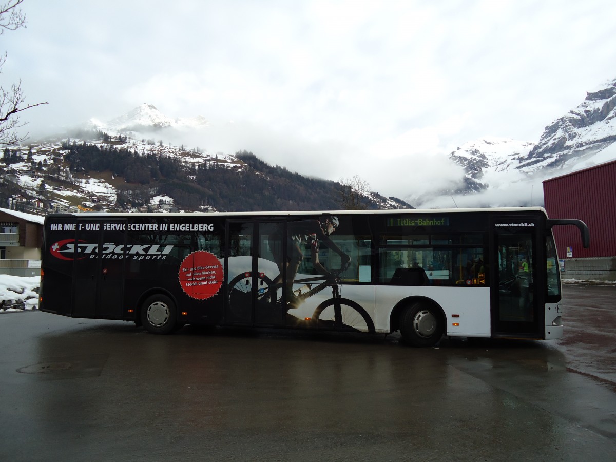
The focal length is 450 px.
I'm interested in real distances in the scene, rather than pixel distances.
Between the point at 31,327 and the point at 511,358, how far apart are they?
1127 centimetres

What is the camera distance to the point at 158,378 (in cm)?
670

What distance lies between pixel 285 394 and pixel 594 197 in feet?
120

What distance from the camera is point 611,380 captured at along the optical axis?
6637 mm

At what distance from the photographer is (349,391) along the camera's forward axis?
239 inches

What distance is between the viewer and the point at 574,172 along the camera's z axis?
36594mm

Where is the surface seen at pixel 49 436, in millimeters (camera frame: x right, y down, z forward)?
(-2539, 2015, 4438)

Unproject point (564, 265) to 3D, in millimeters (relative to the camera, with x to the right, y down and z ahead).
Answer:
(20966, 2833, 36938)

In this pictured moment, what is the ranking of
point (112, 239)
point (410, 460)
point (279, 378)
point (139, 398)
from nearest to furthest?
point (410, 460)
point (139, 398)
point (279, 378)
point (112, 239)

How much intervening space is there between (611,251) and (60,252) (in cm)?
3559

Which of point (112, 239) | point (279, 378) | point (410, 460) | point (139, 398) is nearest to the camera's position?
point (410, 460)

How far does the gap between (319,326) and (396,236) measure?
244 cm

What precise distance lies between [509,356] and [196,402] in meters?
5.90

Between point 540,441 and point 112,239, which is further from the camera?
point 112,239

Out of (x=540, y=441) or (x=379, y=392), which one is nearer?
(x=540, y=441)

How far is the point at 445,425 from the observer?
15.6ft

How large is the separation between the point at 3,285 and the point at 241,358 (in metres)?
13.4

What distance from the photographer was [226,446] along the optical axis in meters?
4.18

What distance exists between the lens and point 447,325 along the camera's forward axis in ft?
29.1

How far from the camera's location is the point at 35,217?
7450 centimetres

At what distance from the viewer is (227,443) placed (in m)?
4.25

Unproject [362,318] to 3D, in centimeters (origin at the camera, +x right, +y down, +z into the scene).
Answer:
(110, 178, 921)

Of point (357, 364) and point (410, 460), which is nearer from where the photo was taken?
point (410, 460)
